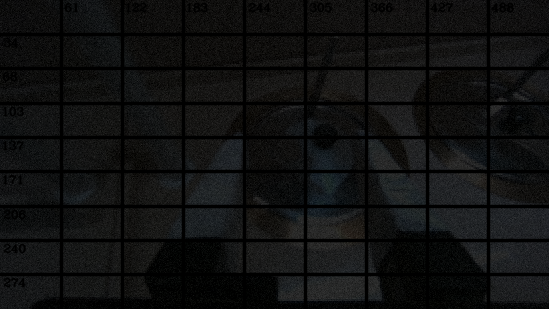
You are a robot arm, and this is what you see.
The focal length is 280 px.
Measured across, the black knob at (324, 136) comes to 0.044 meters.
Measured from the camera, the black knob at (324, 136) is 0.466 meters away.
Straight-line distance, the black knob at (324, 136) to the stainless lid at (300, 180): 0.084 meters.
